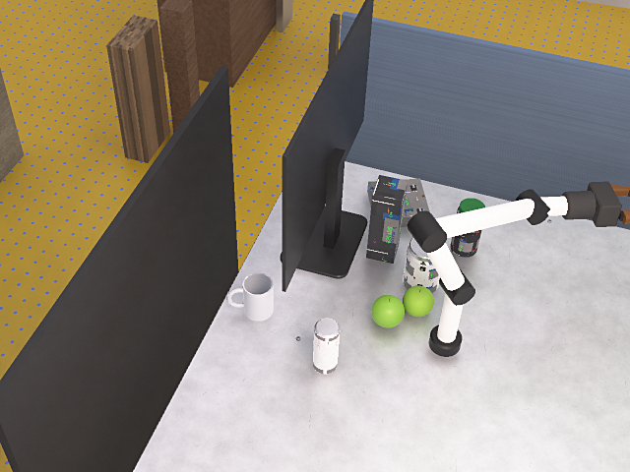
The estimated depth of the monitor seen at (325, 165) from the camera is 197 centimetres.
The mug seen at (255, 297) has a depth from the camera of 196 centimetres.
From the mug seen at (255, 297) to the surface at (315, 367) it is 20 centimetres.
Along the camera's viewing axis, the box seen at (386, 218) is 205 centimetres out.
From the viewpoint of this photo, the can seen at (326, 345) is 185 centimetres away.
From the lens, the surface at (409, 247) is about 204 centimetres away.
